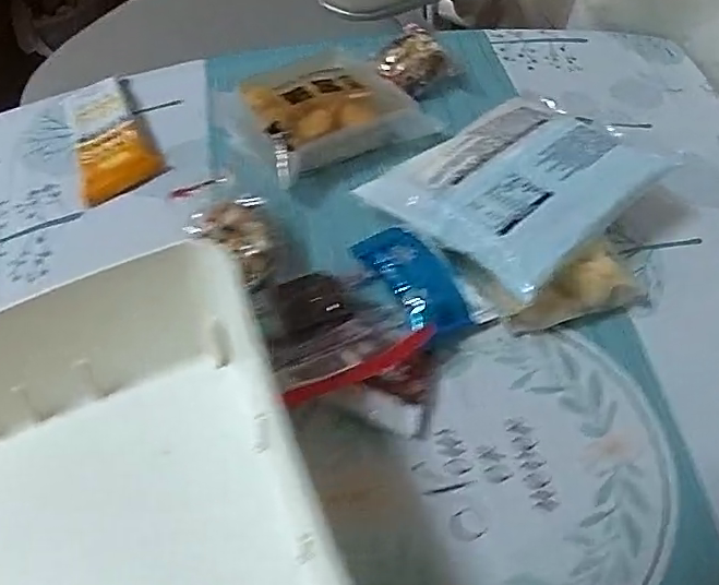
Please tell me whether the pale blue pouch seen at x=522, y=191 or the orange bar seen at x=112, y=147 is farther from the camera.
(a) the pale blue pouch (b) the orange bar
b
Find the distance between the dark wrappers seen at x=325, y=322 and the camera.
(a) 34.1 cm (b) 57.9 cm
a
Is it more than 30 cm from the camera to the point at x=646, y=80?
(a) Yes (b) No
a
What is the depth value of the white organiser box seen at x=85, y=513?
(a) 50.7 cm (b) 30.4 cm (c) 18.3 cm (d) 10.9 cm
b
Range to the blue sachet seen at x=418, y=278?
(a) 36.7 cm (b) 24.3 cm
a
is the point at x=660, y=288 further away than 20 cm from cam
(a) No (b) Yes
b
